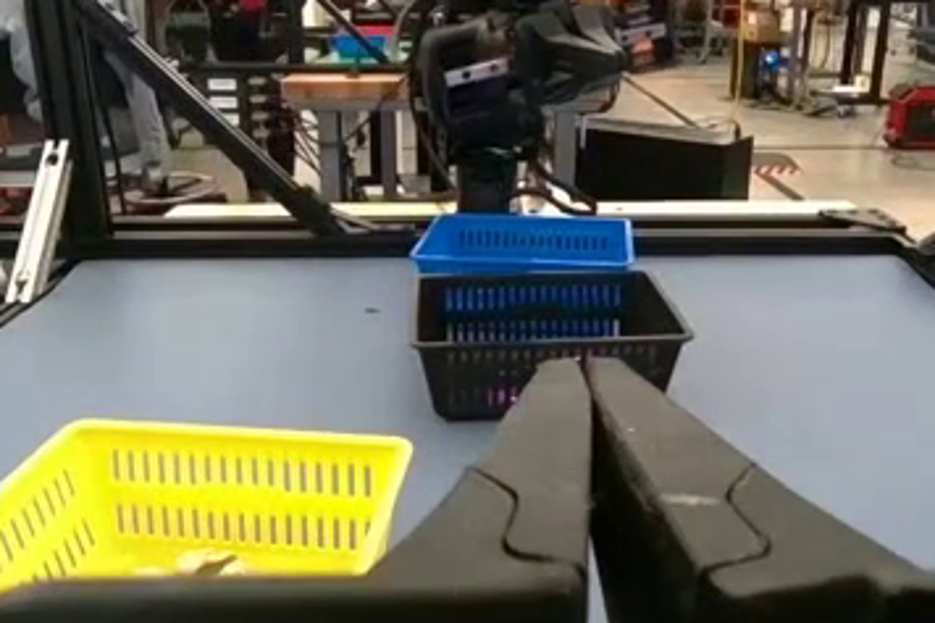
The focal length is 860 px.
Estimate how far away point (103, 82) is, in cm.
74.7
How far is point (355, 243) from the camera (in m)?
0.77
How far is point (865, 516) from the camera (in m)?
0.40
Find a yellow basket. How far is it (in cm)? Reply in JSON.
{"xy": [137, 492], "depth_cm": 37.2}
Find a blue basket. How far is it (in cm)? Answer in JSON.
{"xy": [481, 232], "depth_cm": 67.6}
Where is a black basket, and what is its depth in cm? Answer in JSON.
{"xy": [544, 319], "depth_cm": 56.5}
